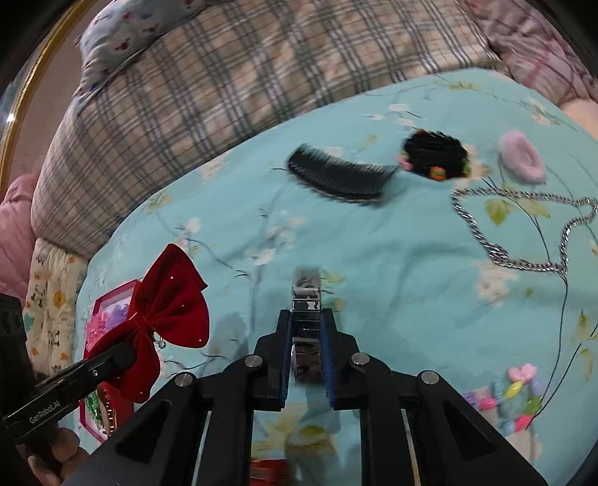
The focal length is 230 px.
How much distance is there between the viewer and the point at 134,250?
1.213ft

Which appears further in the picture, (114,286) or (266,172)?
(114,286)

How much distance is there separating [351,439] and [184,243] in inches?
13.23

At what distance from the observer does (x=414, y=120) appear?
0.714 ft

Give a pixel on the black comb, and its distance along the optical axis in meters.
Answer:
(338, 176), 0.224 meters

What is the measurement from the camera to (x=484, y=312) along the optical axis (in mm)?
108

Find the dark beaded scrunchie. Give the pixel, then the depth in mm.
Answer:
(435, 155), 168 mm

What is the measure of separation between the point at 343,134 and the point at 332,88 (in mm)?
159

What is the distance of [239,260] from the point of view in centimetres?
25.5

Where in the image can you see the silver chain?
[499,255]

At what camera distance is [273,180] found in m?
0.278

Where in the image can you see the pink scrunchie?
(521,157)

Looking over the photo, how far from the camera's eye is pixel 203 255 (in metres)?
0.296

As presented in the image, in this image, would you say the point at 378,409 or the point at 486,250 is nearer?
the point at 378,409

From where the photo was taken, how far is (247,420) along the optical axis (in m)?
0.055

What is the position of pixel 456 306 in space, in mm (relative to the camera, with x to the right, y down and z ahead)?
(97, 32, 120)

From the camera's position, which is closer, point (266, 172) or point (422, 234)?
point (422, 234)

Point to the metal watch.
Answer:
[307, 318]

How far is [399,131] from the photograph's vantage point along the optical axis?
0.219 m

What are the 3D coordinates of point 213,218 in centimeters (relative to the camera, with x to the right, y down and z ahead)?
(-13.0, -5.5, 31.4)

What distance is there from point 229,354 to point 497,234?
250 mm

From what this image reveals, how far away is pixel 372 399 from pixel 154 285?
6.48 inches
